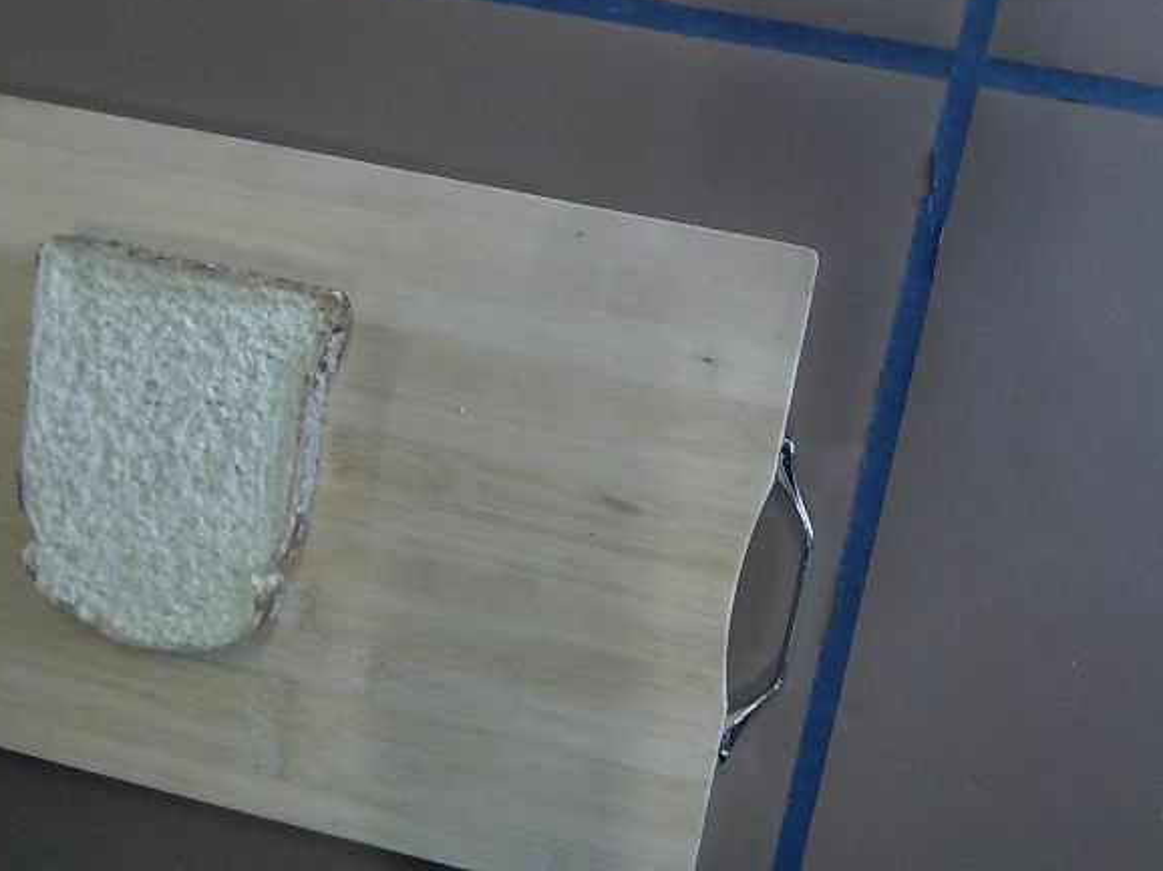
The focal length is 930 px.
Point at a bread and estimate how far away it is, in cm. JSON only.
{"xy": [182, 373], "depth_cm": 32.6}
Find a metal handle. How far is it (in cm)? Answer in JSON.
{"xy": [785, 477], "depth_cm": 33.0}
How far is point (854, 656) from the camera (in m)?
0.333
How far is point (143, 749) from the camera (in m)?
0.345
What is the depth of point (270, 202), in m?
0.336
